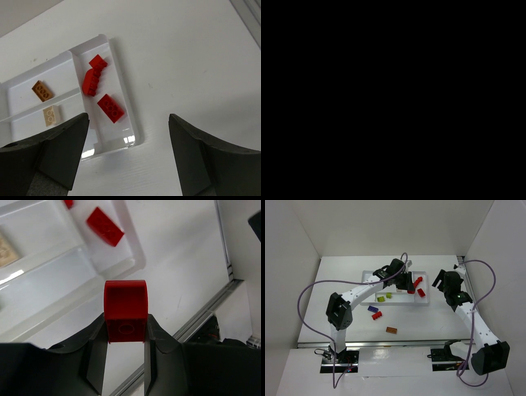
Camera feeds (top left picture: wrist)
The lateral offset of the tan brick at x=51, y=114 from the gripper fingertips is 199 millimeters to the left.
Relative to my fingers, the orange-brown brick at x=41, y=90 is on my left.
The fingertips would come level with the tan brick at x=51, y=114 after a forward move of 136 millimeters.
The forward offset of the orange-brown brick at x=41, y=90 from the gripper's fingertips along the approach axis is 206 millimeters.
